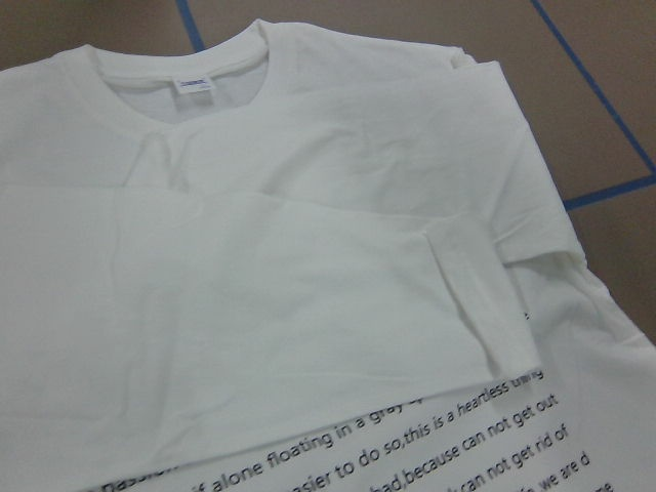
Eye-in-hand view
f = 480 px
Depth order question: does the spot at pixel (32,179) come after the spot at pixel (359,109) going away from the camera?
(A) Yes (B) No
(B) No
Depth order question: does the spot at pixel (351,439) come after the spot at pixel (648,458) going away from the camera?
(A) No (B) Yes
(A) No
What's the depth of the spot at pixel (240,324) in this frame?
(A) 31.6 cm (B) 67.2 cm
(A) 31.6 cm
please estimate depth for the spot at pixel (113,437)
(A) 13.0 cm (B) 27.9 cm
(B) 27.9 cm
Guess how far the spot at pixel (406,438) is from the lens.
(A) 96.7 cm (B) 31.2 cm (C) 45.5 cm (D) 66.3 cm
(B) 31.2 cm
